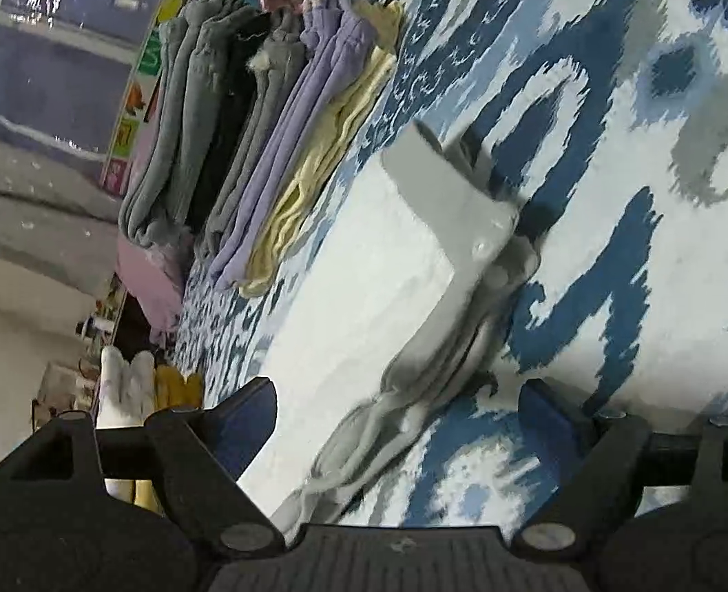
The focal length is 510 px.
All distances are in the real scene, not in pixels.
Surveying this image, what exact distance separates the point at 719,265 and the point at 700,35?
7.2 centimetres

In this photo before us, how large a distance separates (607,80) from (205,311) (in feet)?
2.652

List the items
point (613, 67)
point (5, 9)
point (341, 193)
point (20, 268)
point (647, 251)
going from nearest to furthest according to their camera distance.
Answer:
1. point (647, 251)
2. point (613, 67)
3. point (341, 193)
4. point (5, 9)
5. point (20, 268)

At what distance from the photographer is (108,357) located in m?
0.649

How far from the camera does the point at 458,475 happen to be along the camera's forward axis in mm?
165

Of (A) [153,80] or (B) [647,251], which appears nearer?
(B) [647,251]

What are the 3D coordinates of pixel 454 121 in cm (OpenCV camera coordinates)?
(4.4, -8.5, 24.0)

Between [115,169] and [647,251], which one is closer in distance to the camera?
[647,251]

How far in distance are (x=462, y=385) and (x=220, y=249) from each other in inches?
14.05

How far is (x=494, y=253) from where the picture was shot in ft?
0.501

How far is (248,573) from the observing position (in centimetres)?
5.2

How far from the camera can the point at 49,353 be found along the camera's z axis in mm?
2094

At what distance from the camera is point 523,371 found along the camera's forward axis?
0.151 meters

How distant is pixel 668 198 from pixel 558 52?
0.093 metres

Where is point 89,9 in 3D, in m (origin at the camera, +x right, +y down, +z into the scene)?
(-0.954, -0.944, 1.361)

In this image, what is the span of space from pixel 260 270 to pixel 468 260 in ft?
1.113

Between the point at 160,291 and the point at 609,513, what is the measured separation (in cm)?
150.0

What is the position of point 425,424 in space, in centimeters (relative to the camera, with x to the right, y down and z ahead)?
(2.3, 4.9, 18.9)

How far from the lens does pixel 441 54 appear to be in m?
0.278

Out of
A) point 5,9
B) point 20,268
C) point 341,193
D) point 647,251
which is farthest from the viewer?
point 20,268

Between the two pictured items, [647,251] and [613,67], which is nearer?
[647,251]

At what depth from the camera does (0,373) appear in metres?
1.874

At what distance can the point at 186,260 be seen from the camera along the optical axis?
1370 millimetres
